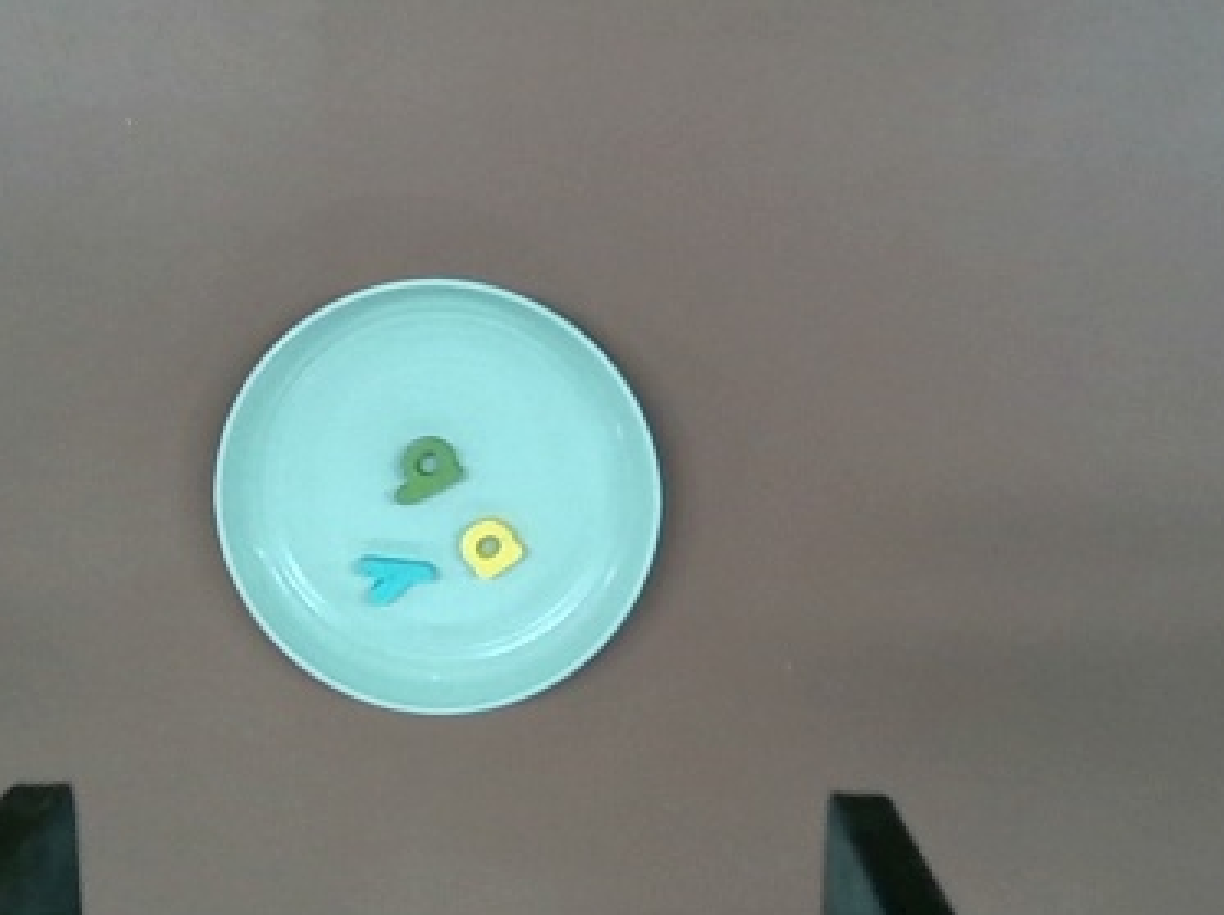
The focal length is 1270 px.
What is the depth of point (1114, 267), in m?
0.569
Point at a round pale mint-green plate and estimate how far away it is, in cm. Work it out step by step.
Location: (477, 368)
Edges: (218, 496), (661, 496)
Apparent span = 661 - 218 = 443 px
Real span ~ 19.8 cm
Depth = focal length * real span / apparent span = 1270 * 19.8 / 443 = 56.8 cm
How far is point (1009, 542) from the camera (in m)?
0.586
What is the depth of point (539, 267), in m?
0.576
